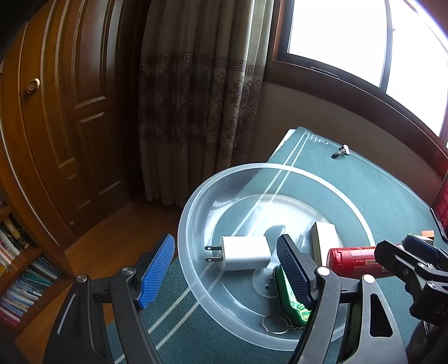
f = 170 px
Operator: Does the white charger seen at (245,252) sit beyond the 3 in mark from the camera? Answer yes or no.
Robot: Yes.
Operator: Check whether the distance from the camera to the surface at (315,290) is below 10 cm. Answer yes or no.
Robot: Yes.
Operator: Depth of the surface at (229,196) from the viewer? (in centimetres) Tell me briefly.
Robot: The surface at (229,196) sits 21.8 cm from the camera.
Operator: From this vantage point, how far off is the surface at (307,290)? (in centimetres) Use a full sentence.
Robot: The distance between the lens and the surface at (307,290) is 6.3 cm.
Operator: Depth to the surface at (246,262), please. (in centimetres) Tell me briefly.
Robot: The depth of the surface at (246,262) is 13.8 cm.
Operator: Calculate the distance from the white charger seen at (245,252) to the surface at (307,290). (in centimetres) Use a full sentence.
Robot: The distance of the white charger seen at (245,252) from the surface at (307,290) is about 8.1 cm.
